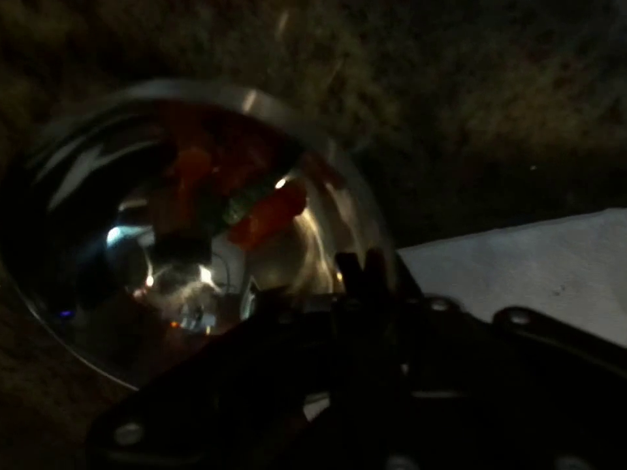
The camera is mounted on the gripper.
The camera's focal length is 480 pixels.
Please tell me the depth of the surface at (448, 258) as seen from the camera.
Around 8.1 in

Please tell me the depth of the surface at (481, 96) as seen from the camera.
Around 6.6 in

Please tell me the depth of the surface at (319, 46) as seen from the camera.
Around 6.3 in

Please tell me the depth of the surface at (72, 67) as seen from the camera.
Around 6.5 in

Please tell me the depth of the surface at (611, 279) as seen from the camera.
Around 8.2 in

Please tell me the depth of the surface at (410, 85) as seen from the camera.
Around 6.6 in

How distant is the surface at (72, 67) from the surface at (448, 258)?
Around 6.4 in

